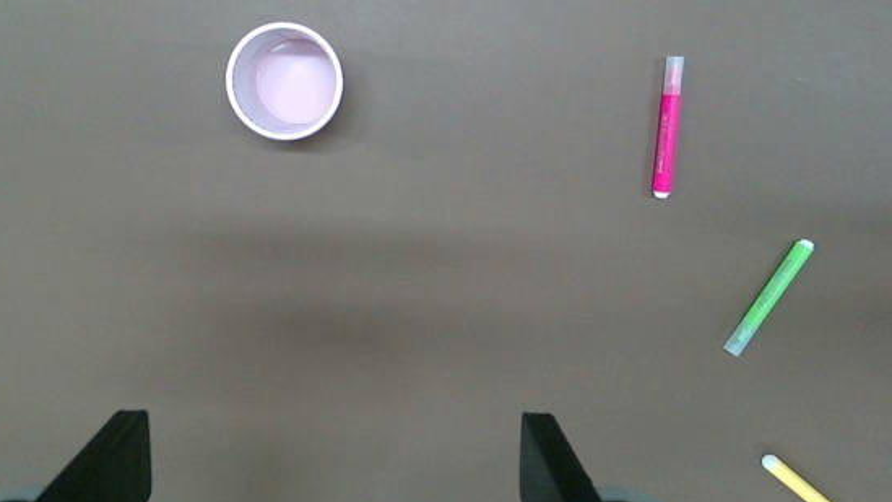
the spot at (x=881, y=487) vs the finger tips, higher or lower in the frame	lower
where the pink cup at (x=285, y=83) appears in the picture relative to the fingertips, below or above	above
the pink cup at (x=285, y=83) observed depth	573mm
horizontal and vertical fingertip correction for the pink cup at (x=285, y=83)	74mm to the left, 122mm up
